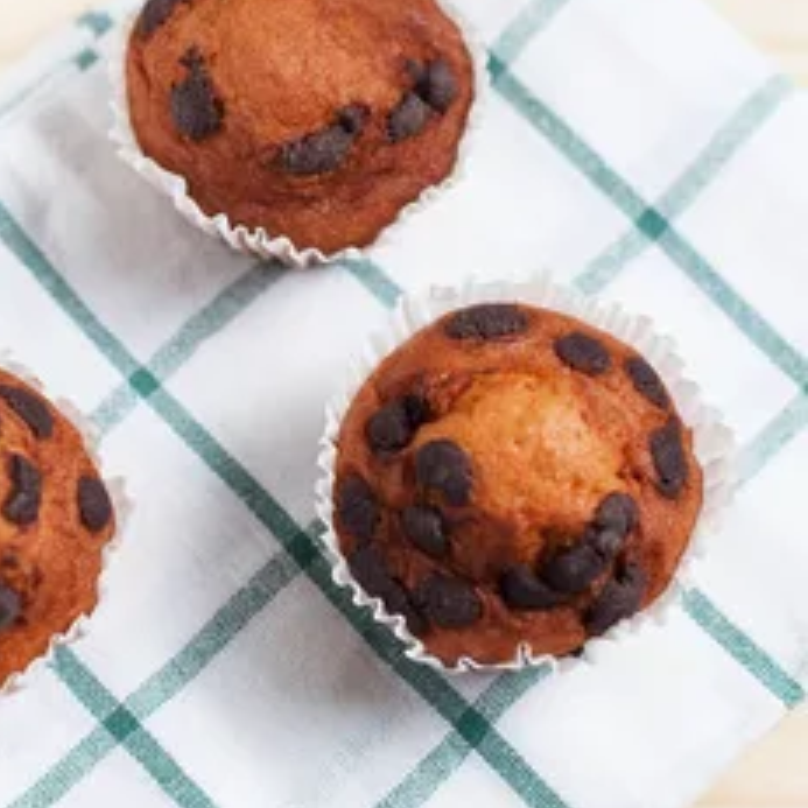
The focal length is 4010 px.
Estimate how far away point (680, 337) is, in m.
0.717
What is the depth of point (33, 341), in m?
0.717
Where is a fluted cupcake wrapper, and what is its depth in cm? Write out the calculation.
Pixel: (599, 320)
Edge pixels: (320, 445), (732, 456)
Apparent span = √((732 − 320)² + (456 − 445)²) = 412 px
True span ≈ 7.2 cm
Distance = focal length × true span / apparent span = 4010 × 7.2 / 412 = 70.1 cm
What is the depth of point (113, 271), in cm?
72.1
